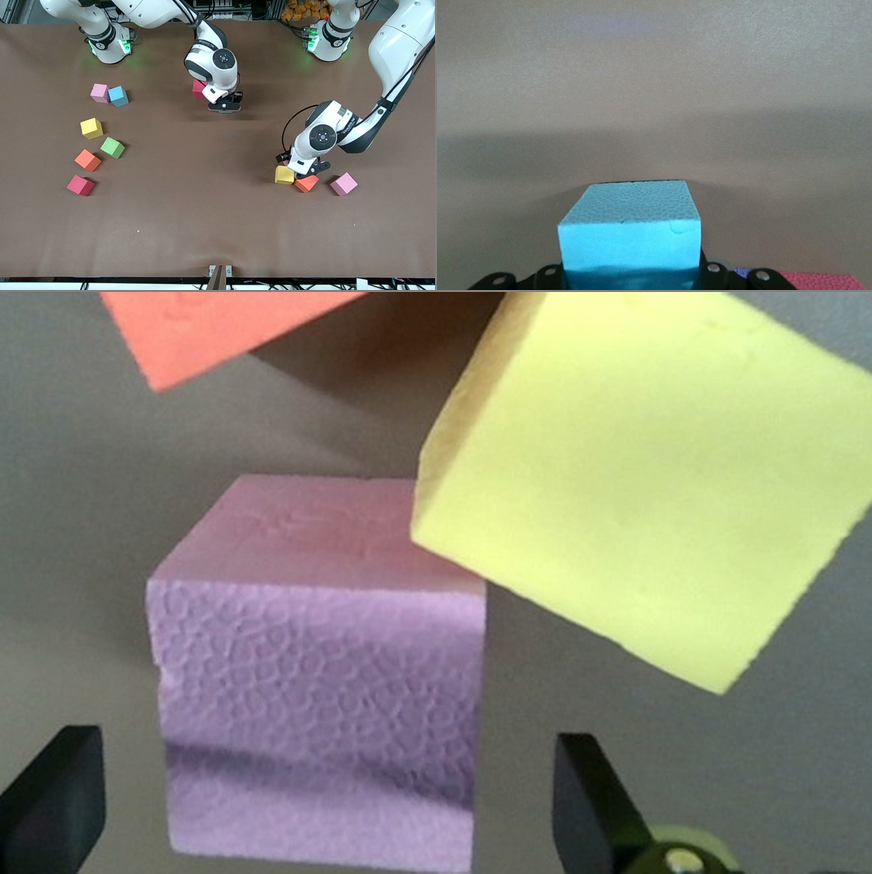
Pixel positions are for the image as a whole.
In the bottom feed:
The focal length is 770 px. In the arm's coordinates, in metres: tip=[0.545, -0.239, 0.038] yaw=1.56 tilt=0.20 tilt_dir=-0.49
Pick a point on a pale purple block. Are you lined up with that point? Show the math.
Pale purple block: pixel (325, 670)
Where the gripper would land: (329, 772)
Error right in the picture ≈ 0.004 m
Error up in the picture ≈ 0.035 m
Picture right, in the arm's axes = (cos(yaw), sin(yaw)) = (cos(1.56), sin(1.56)) = (0.011, 1.000)
Picture up, in the arm's axes = (-sin(yaw), cos(yaw)) = (-1.000, 0.011)
Move = error right * picture right + error up * picture up = 0.004 * (0.011, 1.000) + 0.035 * (-1.000, 0.011) = (-0.035, 0.004) m
New position = tip + move = (0.545, -0.239) + (-0.035, 0.004) = (0.510, -0.235) m
Distance to move = sqrt((-0.035)^2 + 0.004^2) = 0.035 m
Lined up (within 0.02 m)? 0.035 >= 0.02, so no
